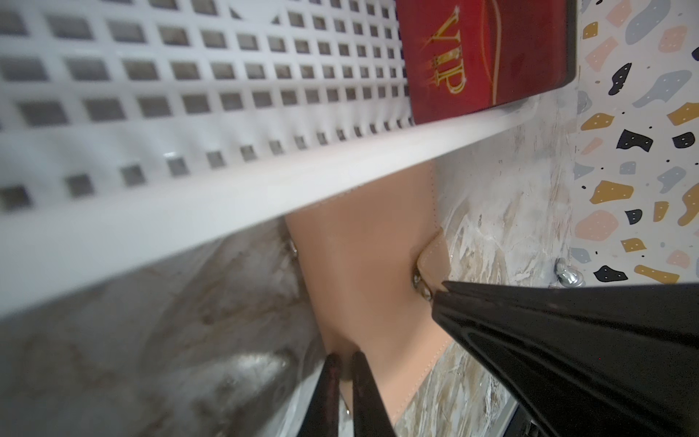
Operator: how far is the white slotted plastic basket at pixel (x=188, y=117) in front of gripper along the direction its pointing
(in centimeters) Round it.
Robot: 1 cm
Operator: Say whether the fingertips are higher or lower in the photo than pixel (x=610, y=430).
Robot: Higher
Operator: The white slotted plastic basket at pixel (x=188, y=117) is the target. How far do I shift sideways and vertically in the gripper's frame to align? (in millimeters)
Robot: Left: 43 mm / up: 83 mm
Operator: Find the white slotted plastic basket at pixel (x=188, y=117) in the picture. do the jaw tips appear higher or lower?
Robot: Lower
